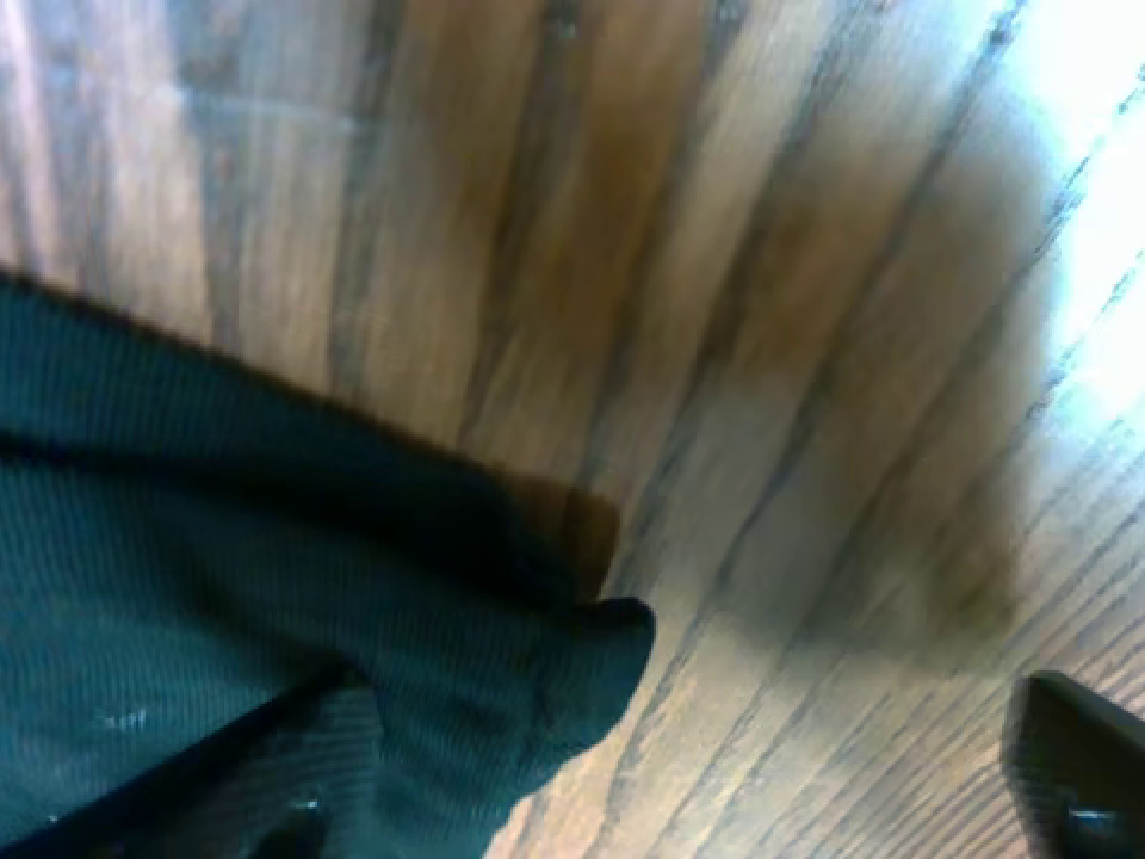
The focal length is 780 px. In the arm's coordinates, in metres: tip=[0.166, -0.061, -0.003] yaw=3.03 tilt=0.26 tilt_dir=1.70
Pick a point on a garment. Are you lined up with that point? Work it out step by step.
Garment: pixel (206, 545)
Spot straight below the gripper: (685, 660)
Error right in the image: about -0.049 m
Error up in the image: about 0.028 m
Image right, in the arm's axes = (cos(yaw), sin(yaw)) = (cos(3.03), sin(3.03)) = (-0.994, 0.111)
Image up, in the arm's axes = (-sin(yaw), cos(yaw)) = (-0.111, -0.994)
Move = error right * image right + error up * image up = -0.049 * (-0.994, 0.111) + 0.028 * (-0.111, -0.994) = (0.046, -0.033) m
New position = tip + move = (0.166, -0.061) + (0.046, -0.033) = (0.212, -0.094) m
Distance to move = sqrt(0.046^2 + (-0.033)^2) = 0.057 m
Lined up (within 0.02 m)? 0.057 >= 0.02, so no
